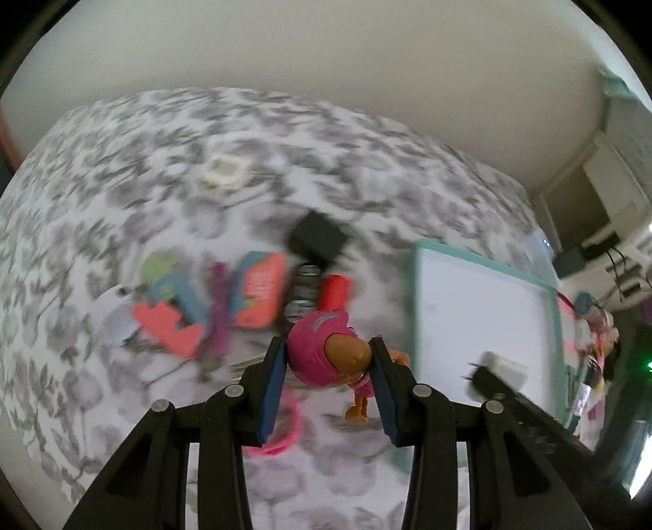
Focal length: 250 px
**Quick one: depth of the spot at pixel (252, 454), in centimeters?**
About 16.8 cm.

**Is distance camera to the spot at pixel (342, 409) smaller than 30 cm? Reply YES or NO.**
YES.

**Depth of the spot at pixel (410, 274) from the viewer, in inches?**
About 9.7 in.

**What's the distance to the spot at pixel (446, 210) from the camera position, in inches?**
About 12.0 in.

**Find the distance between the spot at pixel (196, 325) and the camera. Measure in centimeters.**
About 18.3 cm.

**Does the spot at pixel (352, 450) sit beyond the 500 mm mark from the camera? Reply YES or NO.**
NO.

